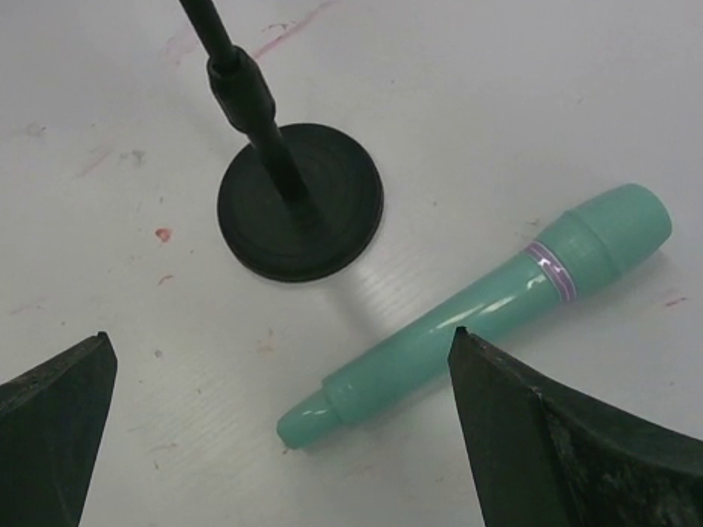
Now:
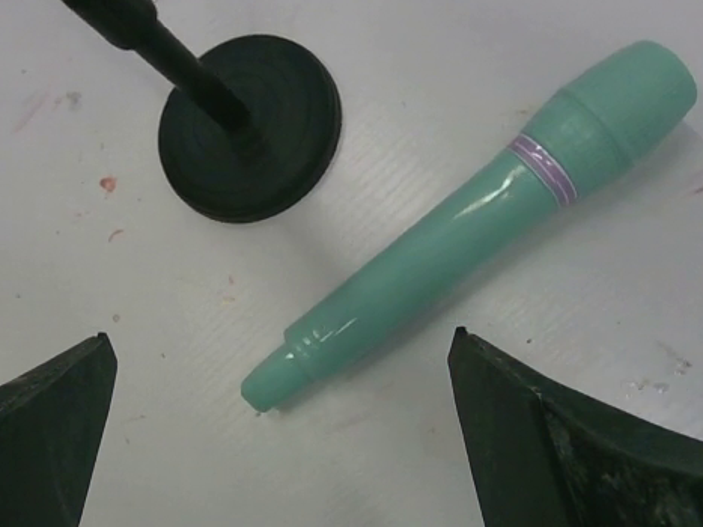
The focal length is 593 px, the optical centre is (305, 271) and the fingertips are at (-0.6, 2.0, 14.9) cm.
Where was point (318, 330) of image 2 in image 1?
[352, 381]
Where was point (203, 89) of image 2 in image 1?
[276, 164]
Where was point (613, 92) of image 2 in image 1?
[610, 219]
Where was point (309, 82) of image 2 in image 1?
[361, 172]
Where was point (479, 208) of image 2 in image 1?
[497, 296]
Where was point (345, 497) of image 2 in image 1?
out of view
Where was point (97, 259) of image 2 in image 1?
[145, 299]
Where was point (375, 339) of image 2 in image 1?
[401, 394]
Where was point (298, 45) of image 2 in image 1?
[354, 141]
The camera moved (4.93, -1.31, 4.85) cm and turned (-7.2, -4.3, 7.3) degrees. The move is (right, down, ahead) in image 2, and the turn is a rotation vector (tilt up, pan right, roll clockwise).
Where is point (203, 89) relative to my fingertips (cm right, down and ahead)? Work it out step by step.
Same point in image 1: (276, 164)
Lens distortion: small
With the camera's turn undone = (276, 164) rotated by (7.2, 4.3, -7.3) degrees = (302, 87)
Disparity in x = 302 - 203 = 99 px
Pixels from centre = 302 - 305 = -3 px
Depth = (focal length * move right - pixels from centre * move ahead) / disparity = (593 * 4.93 - (-3) * 4.85) / 99 = (2923.49 - (-14.55)) / 99 = 2938.04 / 99 = 29.7 cm
Right of the camera = (x - centre x) * depth / focal length = (203 - 305) * 29.7 / 593 = -5.1 cm
Down from the camera = (y - centre y) * depth / focal length = (89 - 271) * 29.7 / 593 = -9.1 cm
From the fingertips = (right, down, depth) - fingertips = (-5.1, -9.1, 29.7) - (-0.6, 2.0, 14.9) = (-4.5, -11.1, 14.8) cm
Between the fingers? no
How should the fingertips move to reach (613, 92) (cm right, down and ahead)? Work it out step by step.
Same point in image 1: (610, 219)
Lens distortion: small
With the camera's turn undone = (610, 219) rotated by (7.2, 4.3, -7.3) degrees = (662, 95)
Disparity in x = 662 - 613 = 49 px
Pixels from centre = 662 - 305 = 357 px
Depth = (focal length * move right - pixels from centre * move ahead) / disparity = (593 * 4.93 - 357 * 4.85) / 49 = (2923.49 - 1731.45) / 49 = 1192.04 / 49 = 24.3 cm
Right of the camera: about 12.8 cm
Down from the camera: about -7.4 cm
From the fingertips = (right, down, depth) - fingertips = (12.8, -7.4, 24.3) - (-0.6, 2.0, 14.9) = (13.4, -9.4, 9.4) cm
Between the fingers? no
